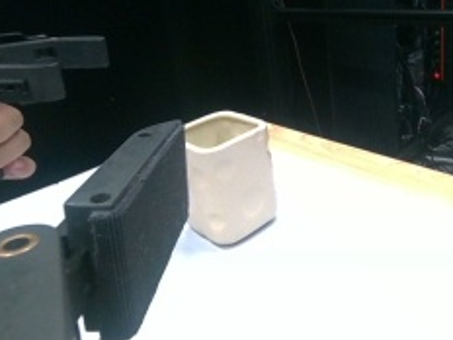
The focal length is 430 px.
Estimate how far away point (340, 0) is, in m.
1.64
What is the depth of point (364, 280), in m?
0.35
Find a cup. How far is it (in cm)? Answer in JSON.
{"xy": [229, 176], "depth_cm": 38.8}
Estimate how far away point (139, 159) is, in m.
0.09
